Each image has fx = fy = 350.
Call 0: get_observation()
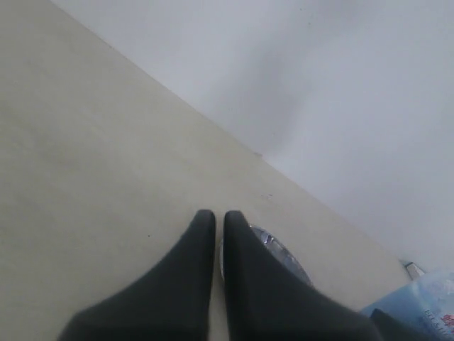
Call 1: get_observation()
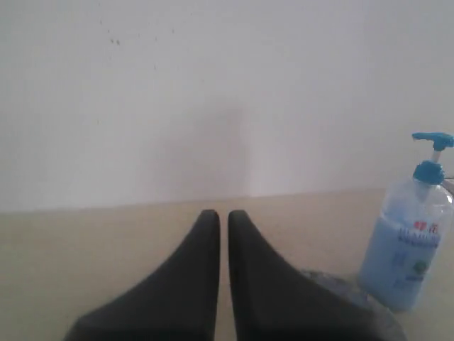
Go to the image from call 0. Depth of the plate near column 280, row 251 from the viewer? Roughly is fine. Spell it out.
fifty-three centimetres

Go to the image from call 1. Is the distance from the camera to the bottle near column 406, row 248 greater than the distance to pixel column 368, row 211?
no

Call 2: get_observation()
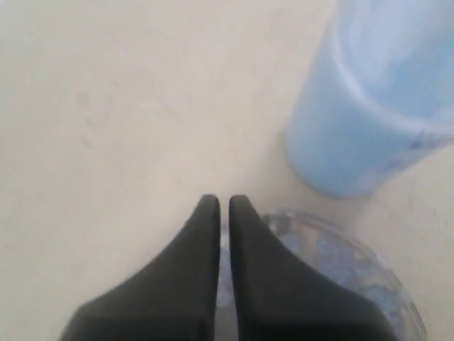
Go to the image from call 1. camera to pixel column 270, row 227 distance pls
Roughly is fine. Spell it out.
seventy-one centimetres

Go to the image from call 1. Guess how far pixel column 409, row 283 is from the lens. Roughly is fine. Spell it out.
forty-eight centimetres

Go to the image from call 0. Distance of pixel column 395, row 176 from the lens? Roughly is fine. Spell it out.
eighty-one centimetres

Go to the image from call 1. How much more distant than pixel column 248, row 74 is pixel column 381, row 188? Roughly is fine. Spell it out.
twenty-five centimetres

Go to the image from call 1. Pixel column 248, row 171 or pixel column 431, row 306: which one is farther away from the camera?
pixel column 248, row 171

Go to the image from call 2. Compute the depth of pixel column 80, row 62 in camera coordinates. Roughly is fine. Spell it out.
thirty-two centimetres

